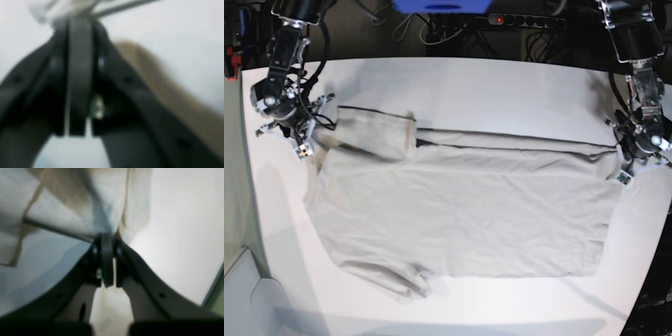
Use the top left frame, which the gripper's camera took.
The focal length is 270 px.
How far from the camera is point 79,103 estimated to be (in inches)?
3.78

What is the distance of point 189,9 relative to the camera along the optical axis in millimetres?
121

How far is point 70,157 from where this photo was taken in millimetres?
193

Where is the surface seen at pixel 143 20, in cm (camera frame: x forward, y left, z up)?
(13.0, -1.4, 3.0)

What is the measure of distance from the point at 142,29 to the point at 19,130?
0.257 feet

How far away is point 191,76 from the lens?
0.446 feet

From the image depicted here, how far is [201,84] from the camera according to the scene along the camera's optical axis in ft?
0.45

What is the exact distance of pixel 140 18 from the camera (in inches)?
5.11

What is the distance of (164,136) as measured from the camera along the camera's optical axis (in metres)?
0.07

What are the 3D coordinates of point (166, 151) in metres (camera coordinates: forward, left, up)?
(0.065, -0.012, -0.015)

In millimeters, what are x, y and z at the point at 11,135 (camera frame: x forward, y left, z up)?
(73, 27, -14)

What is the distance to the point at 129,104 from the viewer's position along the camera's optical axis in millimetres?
82

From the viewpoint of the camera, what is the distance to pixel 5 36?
165 mm

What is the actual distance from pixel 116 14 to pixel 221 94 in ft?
0.20
